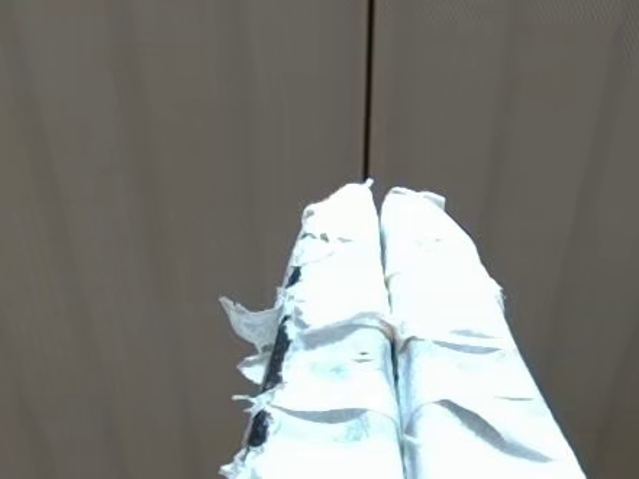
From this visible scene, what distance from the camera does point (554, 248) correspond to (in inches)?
18.40

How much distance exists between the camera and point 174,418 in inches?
21.55

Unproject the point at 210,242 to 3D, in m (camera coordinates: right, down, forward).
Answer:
(-0.052, 0.002, 0.454)

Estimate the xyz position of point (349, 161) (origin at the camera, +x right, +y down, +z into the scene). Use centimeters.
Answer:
(1.4, -3.4, 42.5)

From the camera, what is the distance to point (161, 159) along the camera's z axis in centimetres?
42.0

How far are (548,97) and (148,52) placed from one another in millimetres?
168

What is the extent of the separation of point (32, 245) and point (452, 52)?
21.5 centimetres

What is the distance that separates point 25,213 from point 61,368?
11.2 cm

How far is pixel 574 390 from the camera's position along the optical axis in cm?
54.3

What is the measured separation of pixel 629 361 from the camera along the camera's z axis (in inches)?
20.83

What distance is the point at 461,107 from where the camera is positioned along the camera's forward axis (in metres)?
0.408

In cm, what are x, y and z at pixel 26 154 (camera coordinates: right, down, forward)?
(-12.8, -3.7, 41.4)

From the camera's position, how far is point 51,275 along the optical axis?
46.4 centimetres

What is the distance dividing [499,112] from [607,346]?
0.575ft

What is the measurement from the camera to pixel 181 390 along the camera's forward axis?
0.529 metres

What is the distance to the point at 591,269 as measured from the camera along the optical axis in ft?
1.567
